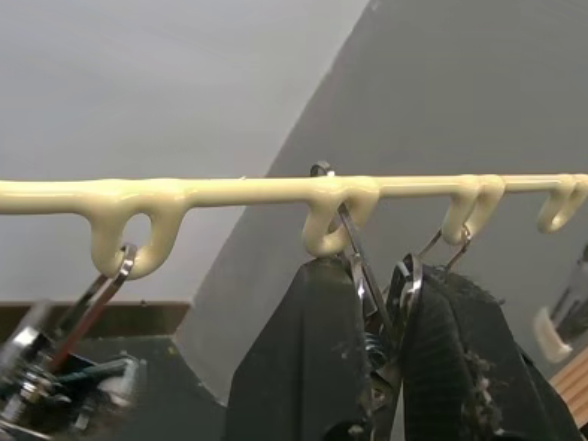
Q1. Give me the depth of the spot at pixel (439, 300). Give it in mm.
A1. About 83 millimetres.

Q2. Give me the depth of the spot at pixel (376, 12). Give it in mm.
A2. About 896 millimetres.

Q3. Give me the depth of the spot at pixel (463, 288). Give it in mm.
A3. About 85 millimetres.

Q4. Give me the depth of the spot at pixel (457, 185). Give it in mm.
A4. About 119 millimetres.

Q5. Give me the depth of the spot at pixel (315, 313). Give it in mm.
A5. About 76 millimetres.

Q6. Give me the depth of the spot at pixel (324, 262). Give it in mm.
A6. About 88 millimetres.

